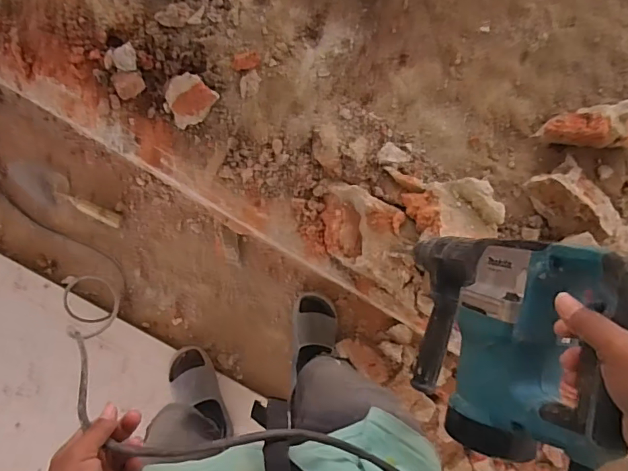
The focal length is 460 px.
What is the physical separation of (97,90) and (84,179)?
36.2cm

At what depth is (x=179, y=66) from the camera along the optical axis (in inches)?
35.35

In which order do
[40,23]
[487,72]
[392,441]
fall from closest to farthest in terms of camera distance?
[392,441], [40,23], [487,72]

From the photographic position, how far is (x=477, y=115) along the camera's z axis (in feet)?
3.250

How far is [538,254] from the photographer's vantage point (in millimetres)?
448

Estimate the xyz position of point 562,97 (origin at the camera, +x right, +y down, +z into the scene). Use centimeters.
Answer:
(52.7, -29.4, 102.9)

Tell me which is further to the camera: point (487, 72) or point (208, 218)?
point (208, 218)

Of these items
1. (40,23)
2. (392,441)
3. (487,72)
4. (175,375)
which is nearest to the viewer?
(392,441)

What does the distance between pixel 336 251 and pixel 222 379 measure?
50.9 centimetres

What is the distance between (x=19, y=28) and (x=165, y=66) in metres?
0.286

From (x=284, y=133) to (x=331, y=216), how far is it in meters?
0.195

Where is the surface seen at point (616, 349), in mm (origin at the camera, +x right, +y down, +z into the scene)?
(215, 82, 346)

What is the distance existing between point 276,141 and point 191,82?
0.200 meters

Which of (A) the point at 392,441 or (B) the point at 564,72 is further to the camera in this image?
(B) the point at 564,72

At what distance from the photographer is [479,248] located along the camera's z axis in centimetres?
54.7

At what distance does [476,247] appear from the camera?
553 mm

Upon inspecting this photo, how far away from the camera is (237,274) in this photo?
1.215 m

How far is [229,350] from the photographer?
1.209 meters

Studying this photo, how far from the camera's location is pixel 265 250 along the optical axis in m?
1.227

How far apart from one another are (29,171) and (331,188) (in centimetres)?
78.4

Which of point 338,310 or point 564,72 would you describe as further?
point 338,310

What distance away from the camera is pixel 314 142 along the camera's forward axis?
0.931 m

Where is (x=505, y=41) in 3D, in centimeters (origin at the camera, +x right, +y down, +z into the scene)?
(40.0, -40.7, 100.6)
